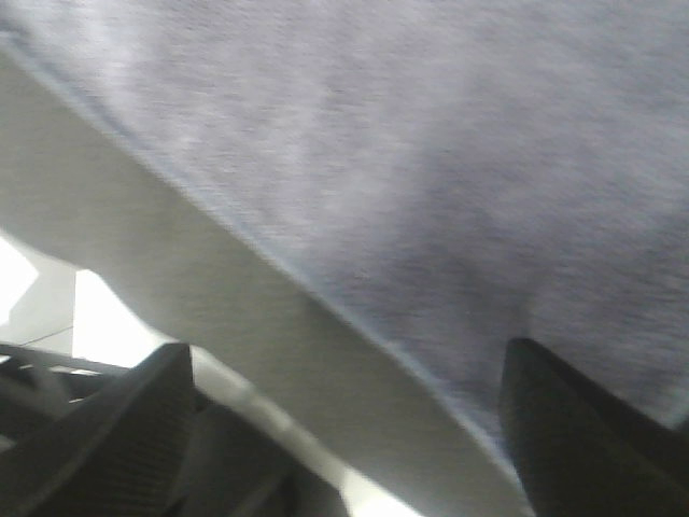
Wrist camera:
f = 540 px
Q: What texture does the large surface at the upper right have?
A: It looks soft and fuzzy, with mottled lighter and darker patches.
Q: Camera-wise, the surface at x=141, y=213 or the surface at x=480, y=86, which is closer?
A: surface at x=480, y=86
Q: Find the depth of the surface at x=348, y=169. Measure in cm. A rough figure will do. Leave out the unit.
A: 13
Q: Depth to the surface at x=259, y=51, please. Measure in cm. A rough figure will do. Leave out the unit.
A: 13
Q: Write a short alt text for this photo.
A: Blurry close-up of soft grey fabric beside an olive-grey strip, with dark gripper parts at the bottom.
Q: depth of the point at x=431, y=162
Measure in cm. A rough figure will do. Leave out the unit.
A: 12
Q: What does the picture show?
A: It shows a close, out-of-focus view of a greyish-purple fabric surface next to a duller olive-grey band, with dark shapes along the bottom and bright white patches at the lower left.
